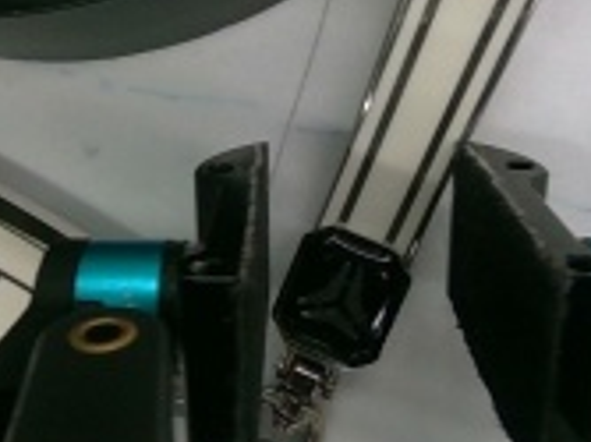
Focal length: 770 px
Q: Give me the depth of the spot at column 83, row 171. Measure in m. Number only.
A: 0.118
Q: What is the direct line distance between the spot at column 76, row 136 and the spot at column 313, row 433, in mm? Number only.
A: 57
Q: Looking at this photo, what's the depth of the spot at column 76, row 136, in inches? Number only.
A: 4.7
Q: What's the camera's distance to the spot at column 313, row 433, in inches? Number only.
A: 4.4
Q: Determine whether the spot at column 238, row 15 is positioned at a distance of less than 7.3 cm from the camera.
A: No.
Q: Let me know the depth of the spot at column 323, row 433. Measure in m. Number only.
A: 0.114
